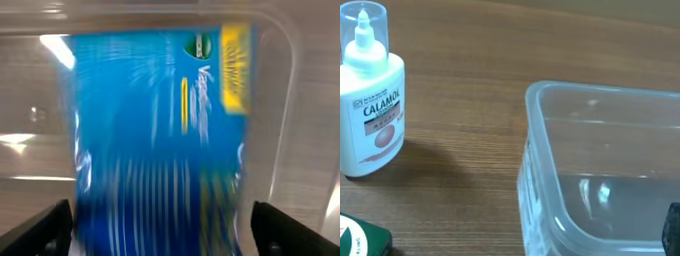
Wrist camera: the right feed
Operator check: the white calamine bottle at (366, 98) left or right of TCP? The answer is left.
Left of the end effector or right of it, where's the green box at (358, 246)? Left, no doubt.
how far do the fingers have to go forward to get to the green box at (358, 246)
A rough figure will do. Approx. 0.08 metres.
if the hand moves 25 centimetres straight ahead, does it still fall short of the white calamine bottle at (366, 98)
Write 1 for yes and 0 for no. 0
